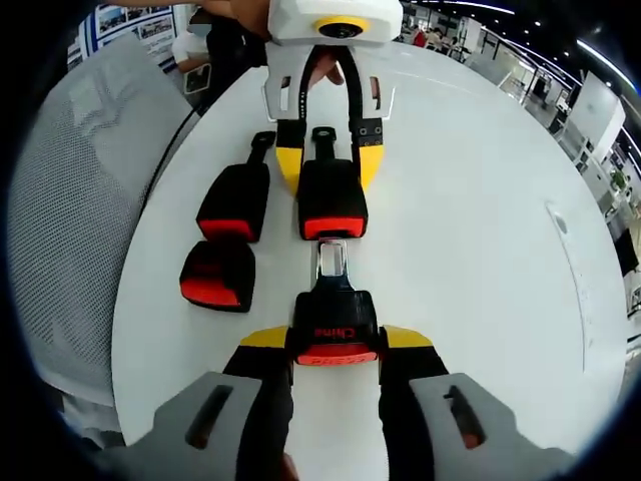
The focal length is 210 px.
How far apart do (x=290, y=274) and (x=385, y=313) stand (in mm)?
74

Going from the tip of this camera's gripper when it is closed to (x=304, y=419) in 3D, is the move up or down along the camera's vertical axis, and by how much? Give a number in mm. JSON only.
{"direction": "down", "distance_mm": 56}

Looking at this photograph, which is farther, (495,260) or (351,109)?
(495,260)

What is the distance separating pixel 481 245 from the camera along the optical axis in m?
0.173

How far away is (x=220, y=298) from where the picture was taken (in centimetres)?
11.5

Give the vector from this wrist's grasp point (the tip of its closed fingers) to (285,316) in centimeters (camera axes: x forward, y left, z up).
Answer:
(1.2, 3.3, 0.9)

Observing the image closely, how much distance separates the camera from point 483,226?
0.602 ft

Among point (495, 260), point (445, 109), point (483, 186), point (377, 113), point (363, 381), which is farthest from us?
point (445, 109)

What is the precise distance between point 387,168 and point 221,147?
20.4cm

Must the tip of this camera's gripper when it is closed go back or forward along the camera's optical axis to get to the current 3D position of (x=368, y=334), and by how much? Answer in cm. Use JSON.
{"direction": "back", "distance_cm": 1.9}

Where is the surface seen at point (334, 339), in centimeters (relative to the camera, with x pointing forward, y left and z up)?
(10.5, -0.3, -5.3)

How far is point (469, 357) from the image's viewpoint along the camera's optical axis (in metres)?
0.122

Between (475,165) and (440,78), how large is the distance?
1.350ft

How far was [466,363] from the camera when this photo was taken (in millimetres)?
119

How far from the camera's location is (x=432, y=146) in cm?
23.4

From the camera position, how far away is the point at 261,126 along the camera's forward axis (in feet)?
0.821

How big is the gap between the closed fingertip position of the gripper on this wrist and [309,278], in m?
0.047

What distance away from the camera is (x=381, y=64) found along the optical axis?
11.3 cm

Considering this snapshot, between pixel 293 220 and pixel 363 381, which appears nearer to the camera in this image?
pixel 363 381

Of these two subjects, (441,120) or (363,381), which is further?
(441,120)

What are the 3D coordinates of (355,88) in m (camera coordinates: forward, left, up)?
(0.130, -0.020, 0.113)

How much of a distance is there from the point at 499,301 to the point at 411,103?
0.325m

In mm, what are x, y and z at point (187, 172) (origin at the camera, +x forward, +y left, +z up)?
(208, 170, 81)

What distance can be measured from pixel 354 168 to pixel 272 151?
4.15 inches

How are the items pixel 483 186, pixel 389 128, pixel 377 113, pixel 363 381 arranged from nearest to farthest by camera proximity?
pixel 363 381 → pixel 377 113 → pixel 483 186 → pixel 389 128

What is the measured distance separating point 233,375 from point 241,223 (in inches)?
4.00

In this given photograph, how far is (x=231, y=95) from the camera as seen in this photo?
0.316 metres
